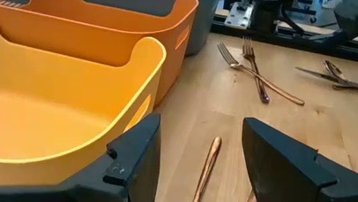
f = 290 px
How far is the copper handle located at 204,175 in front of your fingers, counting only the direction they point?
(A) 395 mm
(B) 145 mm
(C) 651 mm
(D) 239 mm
B
